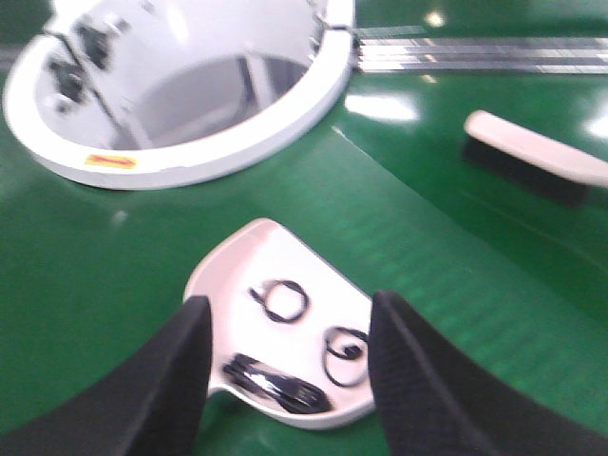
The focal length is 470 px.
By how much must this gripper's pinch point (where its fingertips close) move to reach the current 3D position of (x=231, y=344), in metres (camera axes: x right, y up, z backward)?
(-0.061, -0.109, -0.353)

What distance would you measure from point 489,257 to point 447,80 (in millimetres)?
318

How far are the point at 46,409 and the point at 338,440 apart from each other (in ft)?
0.930

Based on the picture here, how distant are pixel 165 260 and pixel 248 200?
0.408 feet

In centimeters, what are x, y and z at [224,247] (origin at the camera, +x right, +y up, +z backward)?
(-7.1, -4.3, -49.7)

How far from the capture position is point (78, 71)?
88.5cm

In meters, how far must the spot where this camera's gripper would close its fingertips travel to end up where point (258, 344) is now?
0.367

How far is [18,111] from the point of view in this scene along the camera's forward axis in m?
0.734

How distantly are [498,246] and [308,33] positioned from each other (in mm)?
624

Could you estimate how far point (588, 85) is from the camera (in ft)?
2.123

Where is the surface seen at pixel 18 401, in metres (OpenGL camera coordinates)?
(-0.270, -0.193, -0.469)

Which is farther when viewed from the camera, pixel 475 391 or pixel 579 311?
pixel 579 311

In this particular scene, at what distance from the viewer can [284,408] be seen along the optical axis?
0.415 metres

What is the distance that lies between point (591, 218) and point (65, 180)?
26.19 inches

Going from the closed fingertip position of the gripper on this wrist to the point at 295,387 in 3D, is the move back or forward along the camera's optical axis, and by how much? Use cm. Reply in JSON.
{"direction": "forward", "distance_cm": 29.5}

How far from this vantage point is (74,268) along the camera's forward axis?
56.8 centimetres

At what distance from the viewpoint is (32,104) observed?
745 mm

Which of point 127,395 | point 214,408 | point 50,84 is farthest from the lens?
point 50,84

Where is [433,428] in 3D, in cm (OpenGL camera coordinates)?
(2.3, -3.5, -7.5)

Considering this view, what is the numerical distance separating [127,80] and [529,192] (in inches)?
33.02

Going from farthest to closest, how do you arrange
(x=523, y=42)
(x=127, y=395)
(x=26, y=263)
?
(x=523, y=42)
(x=26, y=263)
(x=127, y=395)

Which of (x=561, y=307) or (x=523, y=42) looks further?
(x=523, y=42)

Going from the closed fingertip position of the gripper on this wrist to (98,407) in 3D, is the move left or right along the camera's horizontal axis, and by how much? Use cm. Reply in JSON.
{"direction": "left", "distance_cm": 2.9}

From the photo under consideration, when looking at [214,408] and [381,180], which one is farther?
[381,180]

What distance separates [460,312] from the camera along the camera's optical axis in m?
0.462

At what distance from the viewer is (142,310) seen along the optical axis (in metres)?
0.516

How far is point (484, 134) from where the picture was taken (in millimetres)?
540
